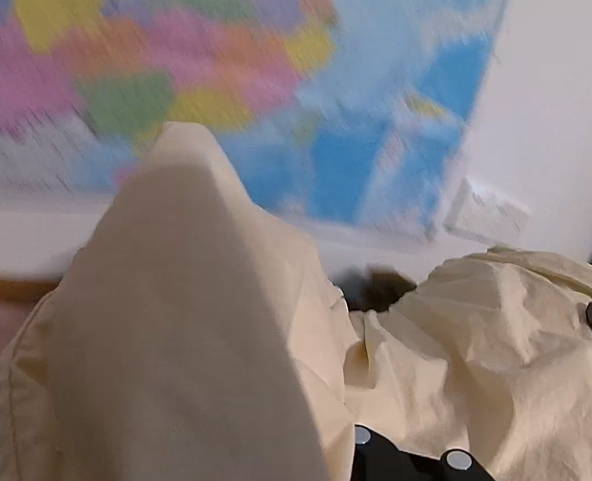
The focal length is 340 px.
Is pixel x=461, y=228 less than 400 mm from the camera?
no

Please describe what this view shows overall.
Crumpled cream fabric fills the lower part of the view, with part of it raised into a tall peak on the left. Behind it is a pale wall with a blurry, colourful map and a white fitting. Some black parts with round silvery ends show at the bottom edge.

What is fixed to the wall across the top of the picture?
A colourful map

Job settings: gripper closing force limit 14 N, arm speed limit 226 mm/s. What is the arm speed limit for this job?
The arm speed limit is 226 mm/s.

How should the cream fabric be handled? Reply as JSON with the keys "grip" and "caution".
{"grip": "pinch a raised fold gently", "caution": "lift slowly so it does not snag or drag"}

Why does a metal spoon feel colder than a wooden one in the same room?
Metal conducts heat away from your hand faster than wood does.

